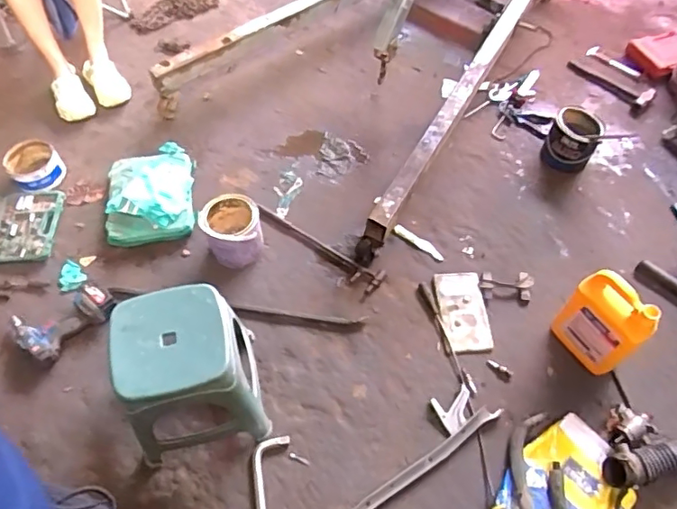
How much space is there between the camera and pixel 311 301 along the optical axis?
1.577 m

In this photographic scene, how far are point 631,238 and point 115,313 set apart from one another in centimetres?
146.0

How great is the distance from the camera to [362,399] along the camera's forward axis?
4.700 ft

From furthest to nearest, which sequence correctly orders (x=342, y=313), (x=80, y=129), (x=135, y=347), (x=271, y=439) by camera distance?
(x=80, y=129), (x=342, y=313), (x=271, y=439), (x=135, y=347)

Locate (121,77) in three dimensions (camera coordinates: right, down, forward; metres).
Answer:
(-0.788, -0.641, 2.012)

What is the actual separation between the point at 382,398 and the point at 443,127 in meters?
0.840

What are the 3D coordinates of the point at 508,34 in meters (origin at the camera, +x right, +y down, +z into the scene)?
(0.635, -0.820, 2.067)

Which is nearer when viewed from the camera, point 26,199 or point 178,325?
point 178,325

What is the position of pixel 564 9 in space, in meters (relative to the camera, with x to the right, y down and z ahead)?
(0.932, -1.010, 2.285)

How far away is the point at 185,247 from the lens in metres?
1.647

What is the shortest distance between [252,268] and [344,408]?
0.499 meters

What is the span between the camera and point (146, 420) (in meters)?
1.149

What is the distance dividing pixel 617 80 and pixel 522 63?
13.86 inches

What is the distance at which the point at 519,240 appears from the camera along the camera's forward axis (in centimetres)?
165.7

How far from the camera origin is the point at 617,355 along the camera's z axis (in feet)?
4.455

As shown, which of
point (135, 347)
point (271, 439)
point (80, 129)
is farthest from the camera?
point (80, 129)

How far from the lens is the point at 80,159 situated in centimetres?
182.7

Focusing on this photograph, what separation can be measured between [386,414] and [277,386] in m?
0.291

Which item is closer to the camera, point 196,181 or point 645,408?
point 645,408

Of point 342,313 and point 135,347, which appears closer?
point 135,347

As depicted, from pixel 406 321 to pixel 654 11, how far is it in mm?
1846

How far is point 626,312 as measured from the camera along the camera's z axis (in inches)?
49.40

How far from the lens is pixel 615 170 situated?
1.831 meters
